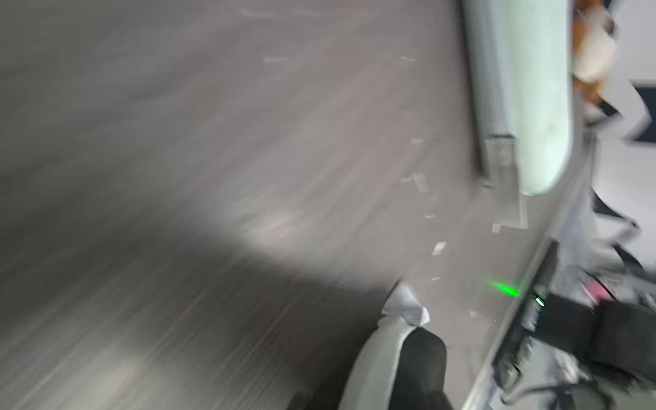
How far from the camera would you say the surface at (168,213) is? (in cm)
Roughly 10.7cm.
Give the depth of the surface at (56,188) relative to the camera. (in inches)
Roughly 3.5in.
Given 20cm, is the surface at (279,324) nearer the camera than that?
Yes.
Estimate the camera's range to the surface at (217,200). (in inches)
Roughly 4.6in.
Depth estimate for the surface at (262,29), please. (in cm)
Roughly 11.6cm.
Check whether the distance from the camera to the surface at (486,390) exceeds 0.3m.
Yes.
